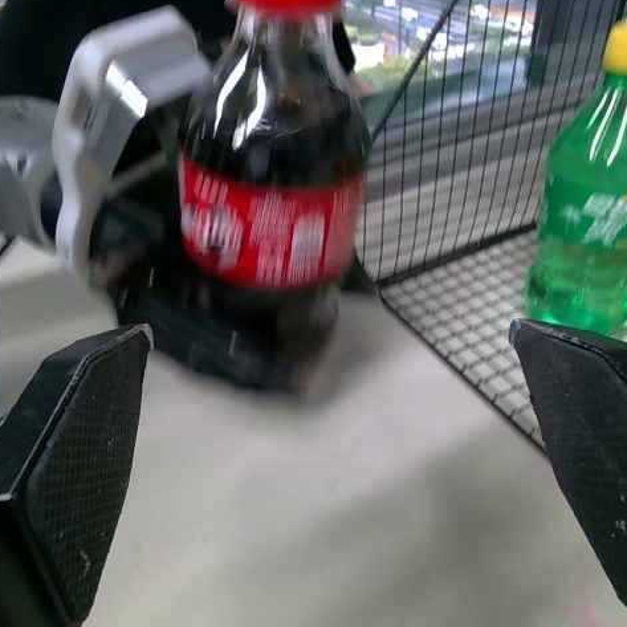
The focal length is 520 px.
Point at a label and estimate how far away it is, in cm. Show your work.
Position in the image: (279, 239)
Edge pixels: (181, 219), (353, 236)
Size in the image = sqrt((353 - 181)^2 + (236 - 219)^2) = 173 px
Real size ≈ 6.3 cm
Distance = focal length * real size / size in the image = 520 * 6.3 / 173 = 18.9 cm
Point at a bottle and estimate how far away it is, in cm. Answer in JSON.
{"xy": [621, 162], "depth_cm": 22.3}
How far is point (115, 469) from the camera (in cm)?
8.2
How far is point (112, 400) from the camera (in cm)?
8.1
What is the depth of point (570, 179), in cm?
23.6
